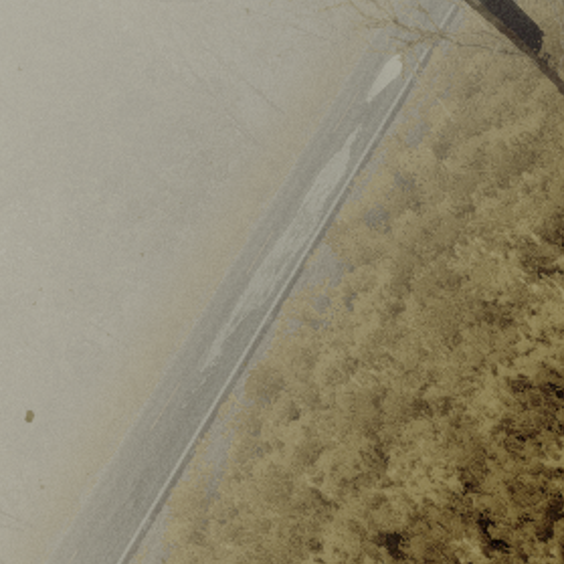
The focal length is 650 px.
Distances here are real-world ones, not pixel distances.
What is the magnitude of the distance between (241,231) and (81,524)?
12.0 meters

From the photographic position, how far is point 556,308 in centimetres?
551

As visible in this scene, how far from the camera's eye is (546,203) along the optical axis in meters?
6.83

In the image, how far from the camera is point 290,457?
818 cm

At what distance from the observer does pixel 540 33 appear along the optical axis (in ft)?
31.5

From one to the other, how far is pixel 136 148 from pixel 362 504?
102ft

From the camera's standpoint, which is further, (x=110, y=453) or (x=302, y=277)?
(x=110, y=453)

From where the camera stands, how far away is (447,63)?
1396 cm

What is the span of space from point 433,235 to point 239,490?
4580mm

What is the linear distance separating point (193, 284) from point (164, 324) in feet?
9.89

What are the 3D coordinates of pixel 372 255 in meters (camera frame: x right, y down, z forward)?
(1.48, -0.36, 11.04)

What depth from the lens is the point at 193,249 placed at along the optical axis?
33.4m

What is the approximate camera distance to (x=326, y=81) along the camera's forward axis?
2703 centimetres

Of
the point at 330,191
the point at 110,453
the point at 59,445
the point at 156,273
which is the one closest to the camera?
the point at 330,191

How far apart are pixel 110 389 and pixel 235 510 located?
19263 mm

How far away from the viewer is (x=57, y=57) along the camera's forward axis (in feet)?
107

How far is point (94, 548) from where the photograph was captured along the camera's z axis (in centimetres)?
1392

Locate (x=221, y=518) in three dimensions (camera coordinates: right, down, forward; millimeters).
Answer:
(-940, 3633, 9415)

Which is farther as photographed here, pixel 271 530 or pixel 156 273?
pixel 156 273

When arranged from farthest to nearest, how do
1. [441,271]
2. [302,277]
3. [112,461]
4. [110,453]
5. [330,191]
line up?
1. [110,453]
2. [112,461]
3. [330,191]
4. [302,277]
5. [441,271]

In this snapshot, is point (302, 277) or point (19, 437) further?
point (19, 437)

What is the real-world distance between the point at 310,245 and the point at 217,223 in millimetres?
16563
